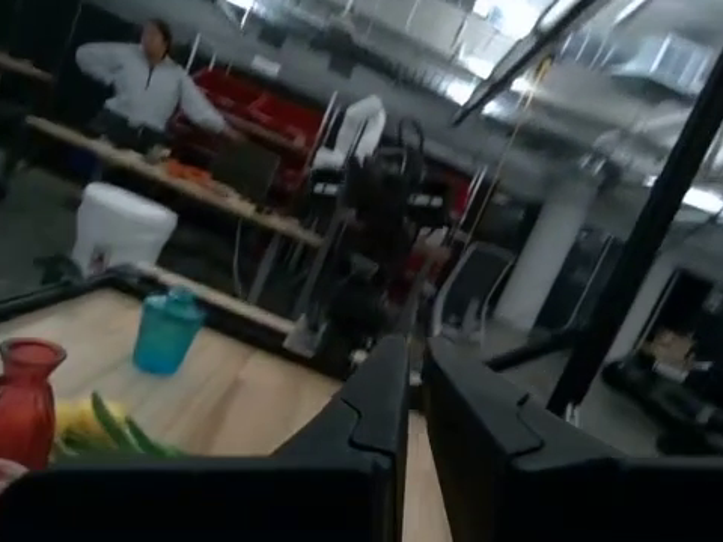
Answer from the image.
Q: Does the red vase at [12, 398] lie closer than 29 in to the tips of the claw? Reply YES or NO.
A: YES
